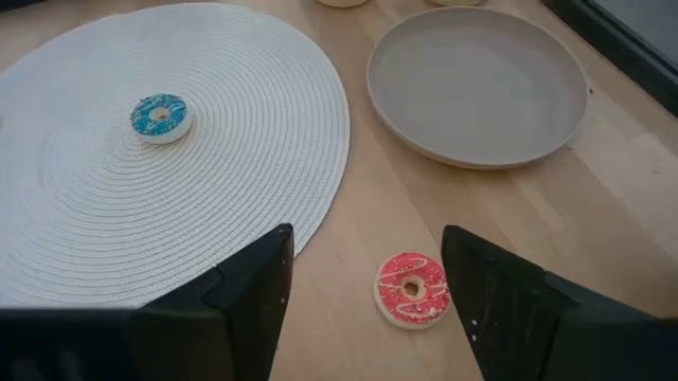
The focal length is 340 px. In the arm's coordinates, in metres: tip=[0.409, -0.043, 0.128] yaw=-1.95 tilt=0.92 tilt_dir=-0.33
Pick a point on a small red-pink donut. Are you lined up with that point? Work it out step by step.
Small red-pink donut: at (413, 311)
Going straight down, the gripper lands at: (369, 326)
Offset right in the picture ≈ 0.028 m
Offset up in the picture ≈ 0.006 m
Picture right, in the arm's axes = (cos(yaw), sin(yaw)) = (cos(-1.95), sin(-1.95)) = (-0.370, -0.929)
Picture up, in the arm's axes = (-sin(yaw), cos(yaw)) = (0.929, -0.370)
Move = offset right · picture right + offset up · picture up = 0.028 · (-0.370, -0.929) + 0.006 · (0.929, -0.370) = (-0.005, -0.028) m
New position = tip + move = (0.409, -0.043) + (-0.005, -0.028) = (0.404, -0.071) m
Length of the move = √((-0.005)² + (-0.028)²) = 0.028 m
Lined up (within 0.02 m)? 0.028 ≥ 0.02, so no
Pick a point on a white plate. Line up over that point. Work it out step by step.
White plate: at (479, 89)
Going straight down, the gripper lands at: (369, 326)
Offset right in the picture ≈ 0.109 m
Offset up in the picture ≈ 0.201 m
Picture right, in the arm's axes = (cos(yaw), sin(yaw)) = (cos(-1.95), sin(-1.95)) = (-0.370, -0.929)
Picture up, in the arm's axes = (-sin(yaw), cos(yaw)) = (0.929, -0.370)
Move = offset right · picture right + offset up · picture up = 0.109 · (-0.370, -0.929) + 0.201 · (0.929, -0.370) = (0.146, -0.176) m
New position = tip + move = (0.409, -0.043) + (0.146, -0.176) = (0.555, -0.219) m
Length of the move = √(0.146² + (-0.176)²) = 0.229 m
Lined up before moving (within 0.02 m)? 0.229 ≥ 0.02, so no
